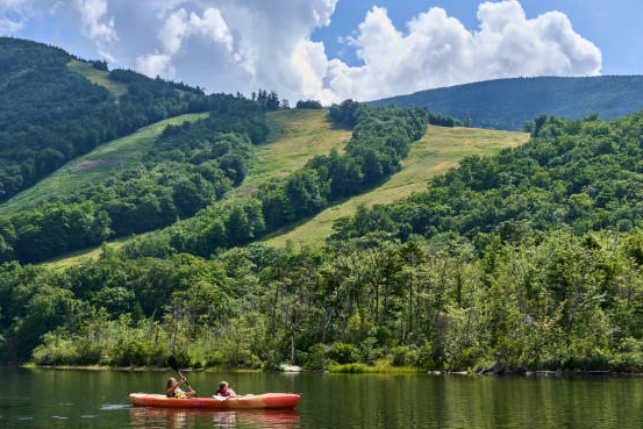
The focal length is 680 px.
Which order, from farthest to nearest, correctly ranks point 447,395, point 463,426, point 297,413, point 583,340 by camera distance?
point 583,340
point 447,395
point 297,413
point 463,426

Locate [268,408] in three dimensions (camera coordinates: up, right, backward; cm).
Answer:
(-1387, -382, -4878)

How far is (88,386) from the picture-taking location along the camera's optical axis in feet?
239

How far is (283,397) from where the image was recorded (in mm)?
47579

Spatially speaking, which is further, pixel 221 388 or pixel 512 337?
pixel 512 337

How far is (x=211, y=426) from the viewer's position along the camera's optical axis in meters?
42.7

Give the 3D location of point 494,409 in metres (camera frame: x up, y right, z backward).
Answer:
(-12.99, 11.52, -45.59)

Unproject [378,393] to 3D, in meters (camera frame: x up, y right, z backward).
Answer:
(-15.50, 4.93, -59.23)

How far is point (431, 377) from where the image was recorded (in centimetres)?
7898

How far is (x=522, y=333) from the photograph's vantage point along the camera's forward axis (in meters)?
79.0

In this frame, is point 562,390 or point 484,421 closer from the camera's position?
point 484,421

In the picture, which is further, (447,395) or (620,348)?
(620,348)

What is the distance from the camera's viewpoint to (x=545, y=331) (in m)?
79.2

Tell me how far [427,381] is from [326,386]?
1109 centimetres

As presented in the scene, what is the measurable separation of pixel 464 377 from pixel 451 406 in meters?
30.8

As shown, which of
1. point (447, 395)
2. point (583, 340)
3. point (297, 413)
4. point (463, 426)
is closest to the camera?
point (463, 426)

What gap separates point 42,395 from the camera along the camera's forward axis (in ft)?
207

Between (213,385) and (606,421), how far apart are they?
4380 centimetres

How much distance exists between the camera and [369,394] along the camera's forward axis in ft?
192

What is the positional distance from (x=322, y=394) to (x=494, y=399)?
1515cm

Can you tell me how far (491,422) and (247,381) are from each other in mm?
42605

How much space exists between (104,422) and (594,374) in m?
55.8

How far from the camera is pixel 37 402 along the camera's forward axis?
56.9 meters
